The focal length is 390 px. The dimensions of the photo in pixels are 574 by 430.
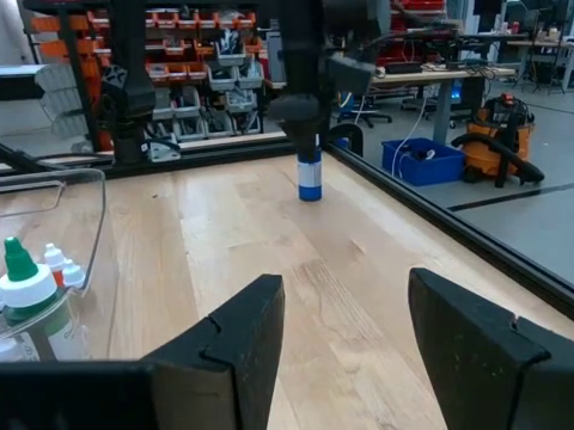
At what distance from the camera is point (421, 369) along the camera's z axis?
0.916 feet

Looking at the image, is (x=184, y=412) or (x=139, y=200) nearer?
(x=184, y=412)

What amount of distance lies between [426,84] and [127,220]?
281.0cm

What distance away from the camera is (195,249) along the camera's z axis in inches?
18.29

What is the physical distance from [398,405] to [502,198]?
2.772m

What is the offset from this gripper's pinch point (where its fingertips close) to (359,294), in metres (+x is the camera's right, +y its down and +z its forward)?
(0.052, 0.057, 0.257)

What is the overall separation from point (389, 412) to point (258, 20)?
2.582 m

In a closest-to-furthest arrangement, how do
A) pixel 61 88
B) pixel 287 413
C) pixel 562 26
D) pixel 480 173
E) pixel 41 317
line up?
pixel 41 317, pixel 287 413, pixel 61 88, pixel 480 173, pixel 562 26

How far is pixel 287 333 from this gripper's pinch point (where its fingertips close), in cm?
23.2

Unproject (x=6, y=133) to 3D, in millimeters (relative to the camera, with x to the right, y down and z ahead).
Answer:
(-2435, -713, 3484)

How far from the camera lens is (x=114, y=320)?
0.354m

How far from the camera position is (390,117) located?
15.325 ft

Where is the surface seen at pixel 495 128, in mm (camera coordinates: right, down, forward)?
(1591, -660, 2823)

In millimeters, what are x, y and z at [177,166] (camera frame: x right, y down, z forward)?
(-202, -90, 731)

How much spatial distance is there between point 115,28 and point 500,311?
26.39 inches

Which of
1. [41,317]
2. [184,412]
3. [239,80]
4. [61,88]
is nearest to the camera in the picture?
[184,412]

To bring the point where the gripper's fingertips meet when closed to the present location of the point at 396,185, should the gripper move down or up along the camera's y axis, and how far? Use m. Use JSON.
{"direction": "up", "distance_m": 0.064}

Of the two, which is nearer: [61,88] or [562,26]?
[61,88]

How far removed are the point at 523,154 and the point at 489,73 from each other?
70.0 centimetres

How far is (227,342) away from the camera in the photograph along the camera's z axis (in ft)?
0.208

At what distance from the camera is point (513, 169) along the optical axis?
291.3 centimetres

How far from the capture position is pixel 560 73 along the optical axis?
5054 mm

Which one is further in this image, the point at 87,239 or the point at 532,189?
the point at 532,189

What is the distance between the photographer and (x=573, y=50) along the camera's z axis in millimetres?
4653

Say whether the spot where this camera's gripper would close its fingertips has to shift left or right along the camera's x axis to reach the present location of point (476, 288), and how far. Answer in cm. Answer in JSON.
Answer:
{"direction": "right", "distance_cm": 16.7}

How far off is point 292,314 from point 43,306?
0.668 feet

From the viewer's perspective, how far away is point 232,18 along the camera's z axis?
2360 mm
